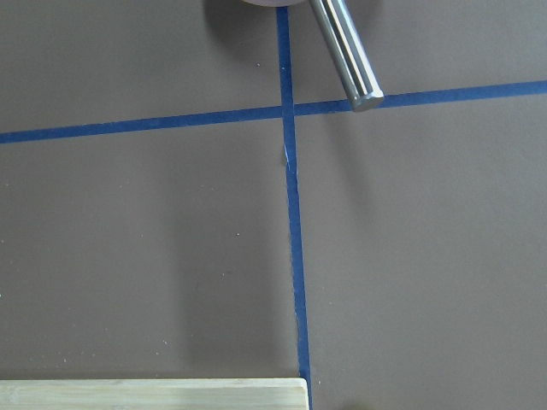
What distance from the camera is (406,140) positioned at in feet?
1.09

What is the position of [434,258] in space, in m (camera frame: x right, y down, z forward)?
(0.135, 0.046, 0.334)

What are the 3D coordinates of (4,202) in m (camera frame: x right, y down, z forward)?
(-0.262, -0.001, 0.382)

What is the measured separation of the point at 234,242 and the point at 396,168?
0.506ft

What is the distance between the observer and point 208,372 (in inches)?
14.46

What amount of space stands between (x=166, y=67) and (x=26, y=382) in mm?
335

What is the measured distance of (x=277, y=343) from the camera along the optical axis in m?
0.36

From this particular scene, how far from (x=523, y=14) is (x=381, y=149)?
0.498 ft

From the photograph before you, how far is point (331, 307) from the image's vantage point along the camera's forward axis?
348mm

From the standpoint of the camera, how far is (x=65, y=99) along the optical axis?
1.205ft

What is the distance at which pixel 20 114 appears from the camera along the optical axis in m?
0.37

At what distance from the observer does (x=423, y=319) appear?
339 millimetres

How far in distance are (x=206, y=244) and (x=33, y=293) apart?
0.18m

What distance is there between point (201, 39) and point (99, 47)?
0.10 meters

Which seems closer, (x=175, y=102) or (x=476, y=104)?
(x=476, y=104)

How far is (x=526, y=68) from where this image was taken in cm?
31.6

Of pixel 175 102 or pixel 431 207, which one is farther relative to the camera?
pixel 175 102

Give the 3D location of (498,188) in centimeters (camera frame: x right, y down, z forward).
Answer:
(18.4, -1.3, 32.4)

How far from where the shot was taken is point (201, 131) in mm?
353

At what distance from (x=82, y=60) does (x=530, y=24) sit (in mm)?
384
